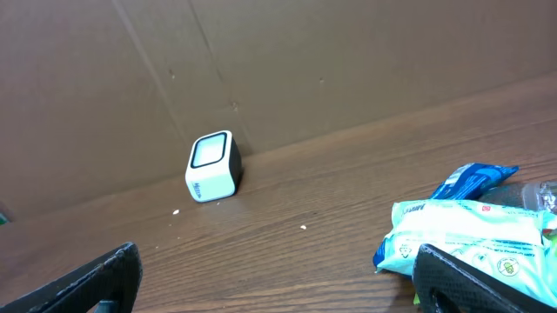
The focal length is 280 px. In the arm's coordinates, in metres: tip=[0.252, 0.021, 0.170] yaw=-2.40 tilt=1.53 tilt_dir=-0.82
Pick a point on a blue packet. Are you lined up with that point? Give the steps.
Blue packet: pixel (476, 176)
Going straight down, the gripper lands: below the image
Offset right in the image: about 0.176 m
Offset up in the image: about 0.191 m
Image right, in the arm's axes = (cos(yaw), sin(yaw)) = (cos(-2.40), sin(-2.40)) = (-0.737, -0.675)
Image up, in the arm's axes = (-sin(yaw), cos(yaw)) = (0.675, -0.737)
Move = offset right * image right + offset up * image up = 0.176 * (-0.737, -0.675) + 0.191 * (0.675, -0.737) = (-0.001, -0.260) m
Goal = tip + move = (0.252, 0.021) + (-0.001, -0.260) = (0.251, -0.239) m
Distance to move = sqrt((-0.001)^2 + (-0.260)^2) = 0.260 m
Lined up (within 0.02 m)? 0.260 >= 0.02, so no
